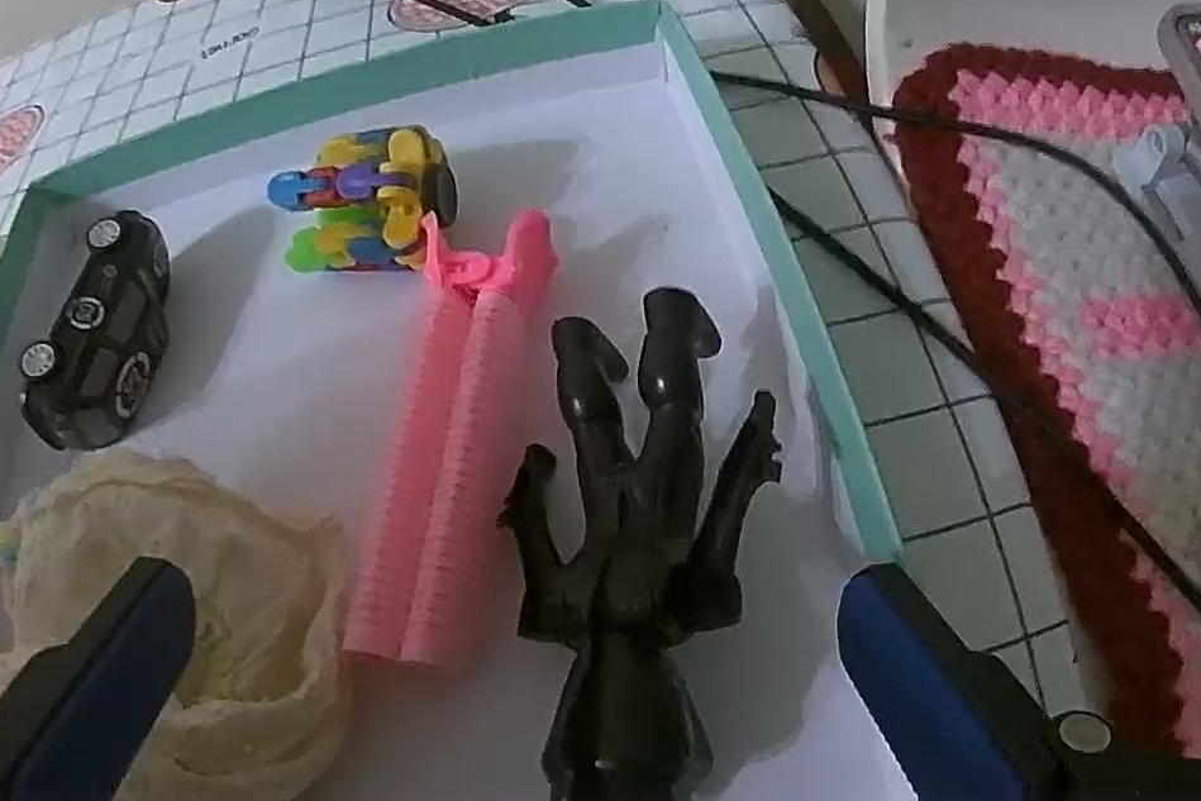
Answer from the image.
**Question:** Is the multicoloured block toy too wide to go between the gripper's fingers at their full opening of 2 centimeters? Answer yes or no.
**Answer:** Yes

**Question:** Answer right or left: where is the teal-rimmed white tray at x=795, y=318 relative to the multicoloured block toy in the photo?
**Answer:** Right

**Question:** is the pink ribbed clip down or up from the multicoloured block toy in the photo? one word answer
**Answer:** Down

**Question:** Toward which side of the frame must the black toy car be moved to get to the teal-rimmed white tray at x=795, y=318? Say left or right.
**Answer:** Right

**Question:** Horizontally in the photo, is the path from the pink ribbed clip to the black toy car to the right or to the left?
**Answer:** Left

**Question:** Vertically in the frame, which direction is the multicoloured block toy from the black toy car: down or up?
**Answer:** Up

